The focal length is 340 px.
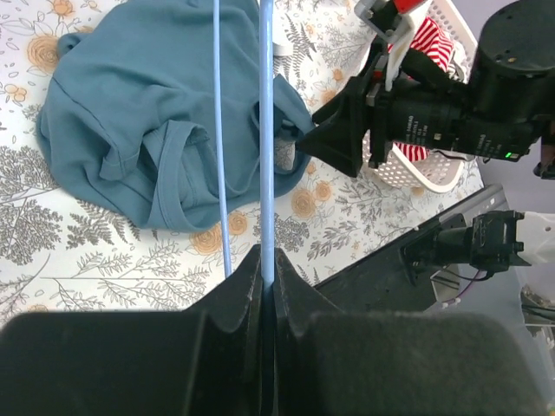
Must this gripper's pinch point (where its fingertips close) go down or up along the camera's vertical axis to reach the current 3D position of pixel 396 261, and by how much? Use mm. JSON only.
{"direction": "down", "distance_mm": 64}

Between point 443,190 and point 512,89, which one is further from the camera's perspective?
point 443,190

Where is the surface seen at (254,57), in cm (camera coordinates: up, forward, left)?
(19.9, 43.9, 2.1)

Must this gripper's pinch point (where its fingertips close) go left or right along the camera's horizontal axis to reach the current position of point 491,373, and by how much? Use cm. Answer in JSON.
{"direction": "right", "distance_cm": 2.1}

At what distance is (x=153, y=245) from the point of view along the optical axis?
1.167 feet

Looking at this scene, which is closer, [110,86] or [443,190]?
[110,86]

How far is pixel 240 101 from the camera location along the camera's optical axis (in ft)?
1.355

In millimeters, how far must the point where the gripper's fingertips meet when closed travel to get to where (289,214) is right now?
304

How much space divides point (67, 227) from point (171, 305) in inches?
5.00

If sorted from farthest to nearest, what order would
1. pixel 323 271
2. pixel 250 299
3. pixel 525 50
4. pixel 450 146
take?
pixel 323 271 → pixel 450 146 → pixel 525 50 → pixel 250 299

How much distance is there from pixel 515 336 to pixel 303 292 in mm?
843

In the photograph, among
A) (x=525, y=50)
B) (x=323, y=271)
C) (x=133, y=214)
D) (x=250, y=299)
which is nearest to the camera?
(x=250, y=299)

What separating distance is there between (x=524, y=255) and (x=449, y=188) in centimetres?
13.2

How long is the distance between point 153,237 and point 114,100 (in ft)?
0.454

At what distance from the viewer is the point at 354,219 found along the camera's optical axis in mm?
514

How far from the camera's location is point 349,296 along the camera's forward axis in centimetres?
48.7

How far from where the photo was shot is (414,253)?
568mm

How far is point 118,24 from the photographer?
0.328 metres

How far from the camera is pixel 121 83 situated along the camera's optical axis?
0.316 meters

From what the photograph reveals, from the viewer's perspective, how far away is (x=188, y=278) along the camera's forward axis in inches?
14.59

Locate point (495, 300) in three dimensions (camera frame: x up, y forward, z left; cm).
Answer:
(-18.3, 69.2, -46.3)

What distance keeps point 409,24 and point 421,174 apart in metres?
0.266

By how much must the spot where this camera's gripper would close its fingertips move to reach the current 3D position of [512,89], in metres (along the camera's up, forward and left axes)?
(0.095, 0.064, -0.155)

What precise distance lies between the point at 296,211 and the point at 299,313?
0.385 m

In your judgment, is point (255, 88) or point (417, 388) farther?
point (255, 88)

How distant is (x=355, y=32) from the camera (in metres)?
0.578

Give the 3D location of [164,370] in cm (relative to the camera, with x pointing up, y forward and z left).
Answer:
(-1.4, 3.0, 0.9)
